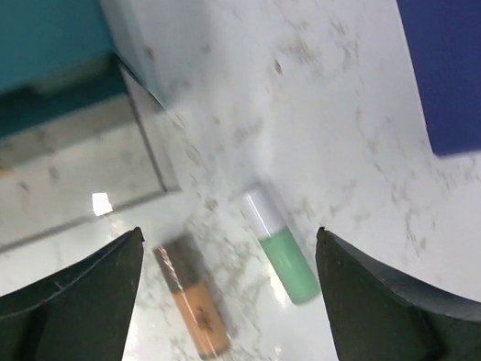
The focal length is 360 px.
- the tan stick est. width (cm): 3.4
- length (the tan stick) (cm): 11.5
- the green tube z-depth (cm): 32.9
